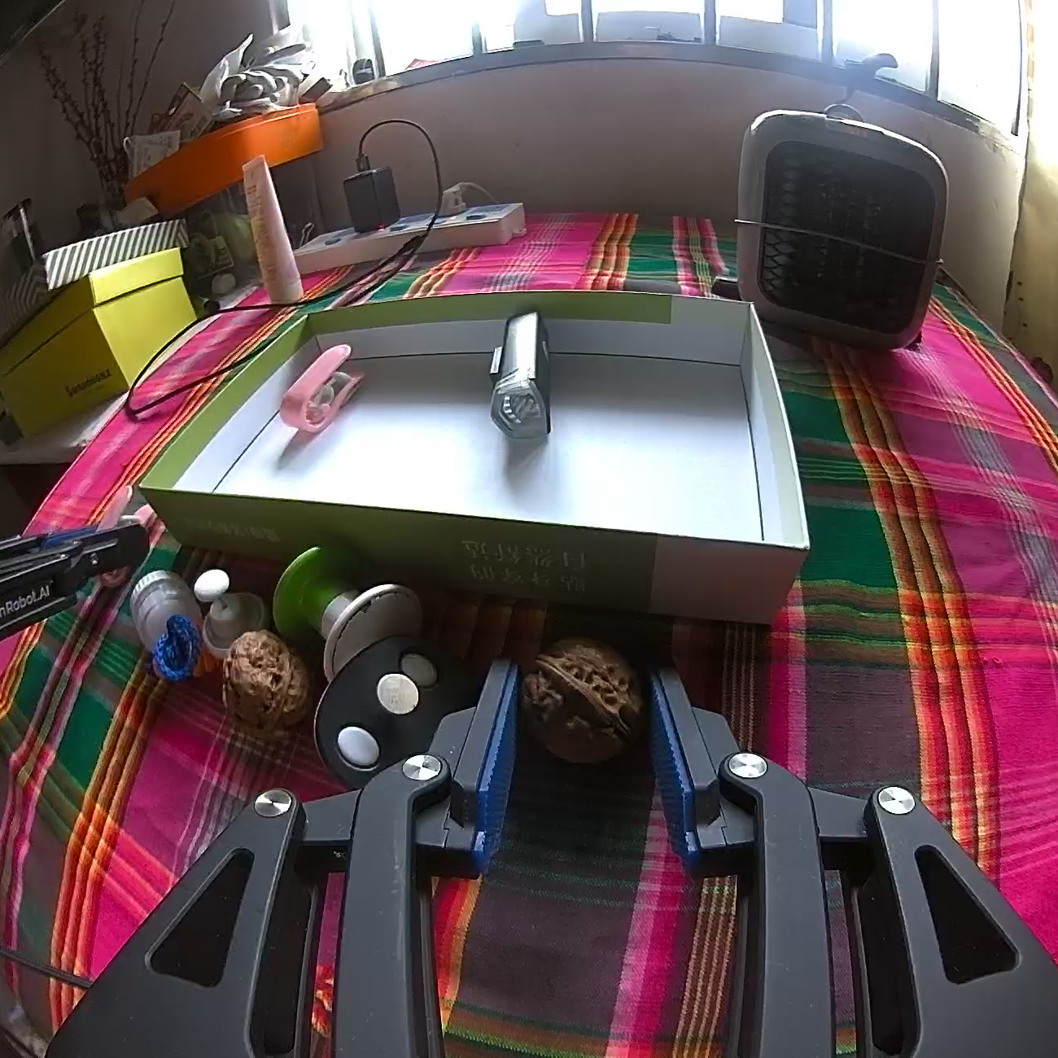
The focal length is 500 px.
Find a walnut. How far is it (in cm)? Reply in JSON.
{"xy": [583, 706], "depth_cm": 10.7}
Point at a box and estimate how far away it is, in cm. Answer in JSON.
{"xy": [660, 497], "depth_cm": 17.2}
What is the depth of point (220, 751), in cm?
11.8
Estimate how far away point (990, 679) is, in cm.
11.7
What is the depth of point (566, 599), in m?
0.14
